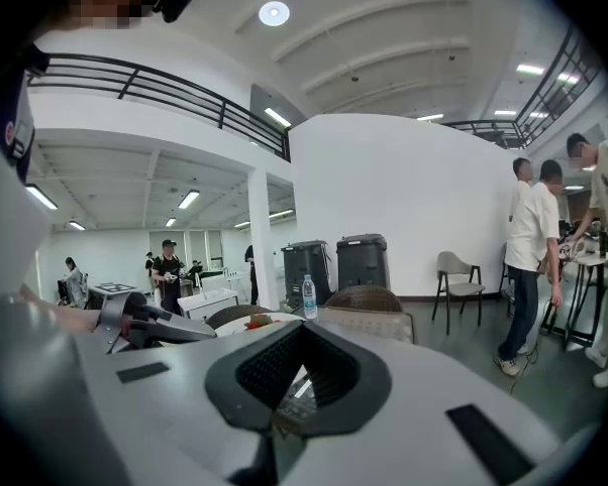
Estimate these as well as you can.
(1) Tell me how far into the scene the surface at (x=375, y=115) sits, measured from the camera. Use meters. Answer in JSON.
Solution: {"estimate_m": 2.043}
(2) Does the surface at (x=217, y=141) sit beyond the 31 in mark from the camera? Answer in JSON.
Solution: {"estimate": true}
